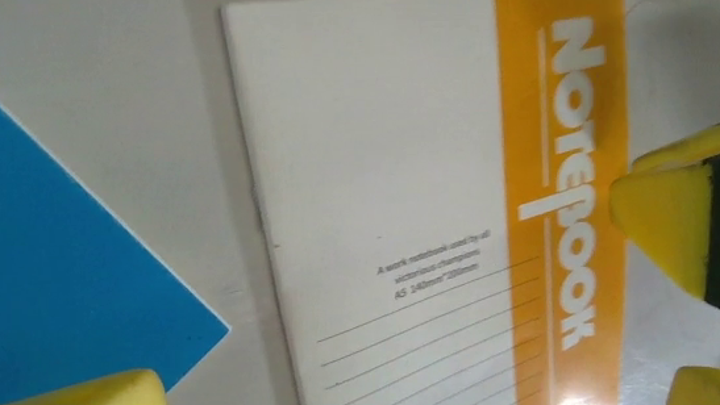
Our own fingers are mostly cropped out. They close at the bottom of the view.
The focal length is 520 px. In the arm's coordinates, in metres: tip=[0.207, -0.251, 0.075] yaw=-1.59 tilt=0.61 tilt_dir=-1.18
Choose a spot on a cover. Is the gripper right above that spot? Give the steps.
Cover: pixel (420, 230)
Spot straight below the gripper: (302, 295)
Error right in the picture ≈ 0.038 m
Error up in the picture ≈ 0.013 m
Picture right, in the arm's axes = (cos(yaw), sin(yaw)) = (cos(-1.59), sin(-1.59)) = (-0.019, -1.000)
Picture up, in the arm's axes = (-sin(yaw), cos(yaw)) = (1.000, -0.019)
Move = error right × picture right + error up × picture up = 0.038 × (-0.019, -1.000) + 0.013 × (1.000, -0.019) = (0.012, -0.038) m
New position = tip + move = (0.207, -0.251) + (0.012, -0.038) = (0.219, -0.289) m
Distance to move = √(0.012² + (-0.038)²) = 0.040 m
Lined up (within 0.02 m)? 0.040 ≥ 0.02, so no
